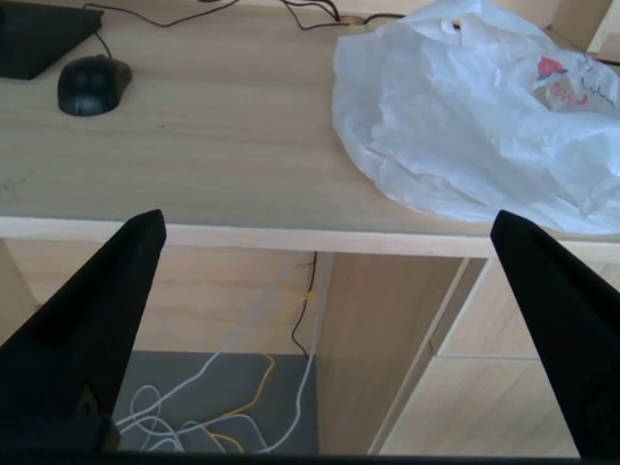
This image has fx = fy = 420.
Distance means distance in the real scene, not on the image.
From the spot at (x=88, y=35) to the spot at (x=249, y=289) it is 64.1 cm.
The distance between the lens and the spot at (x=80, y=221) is 24.8 cm.
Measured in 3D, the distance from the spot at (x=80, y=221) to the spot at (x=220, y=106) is 18.1 cm.
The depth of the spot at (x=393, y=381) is 49.1 cm.
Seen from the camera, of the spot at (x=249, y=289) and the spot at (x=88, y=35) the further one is the spot at (x=249, y=289).
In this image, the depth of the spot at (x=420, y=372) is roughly 42.0 cm.
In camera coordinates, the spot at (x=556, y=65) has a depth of 42.3 cm.
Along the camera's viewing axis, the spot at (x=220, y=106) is 38.3 cm out.
